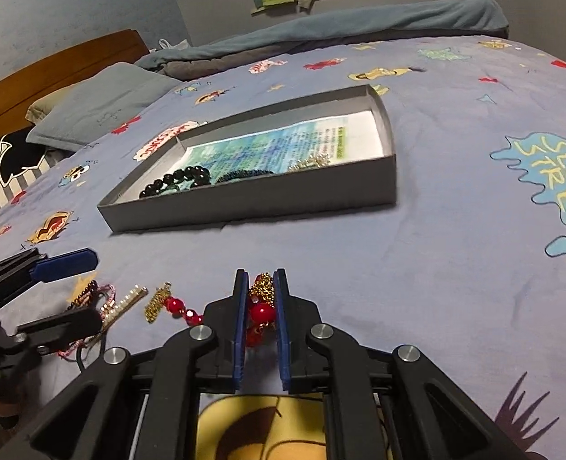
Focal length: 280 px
For my depth test, please say which of the point at column 232, row 316 and the point at column 81, row 53 is the farther object. -> point at column 81, row 53
Report the depth value at the point at column 276, row 96. Report lengths in millimeters. Leave out the unit. -> 512
For this image, determine the depth of the point at column 58, row 294. Report lengths in millimeters. Leave out the unit. -> 212
How much distance separates the camera from the point at column 270, row 168 (millimeters)? Leave out the unit. -> 267
The point at column 80, row 133 — depth (millimeters)? Leave out the unit. -> 722
Please report the distance between the lens and the point at column 370, row 353. Report lengths in millimeters. Leave out the unit. -> 75
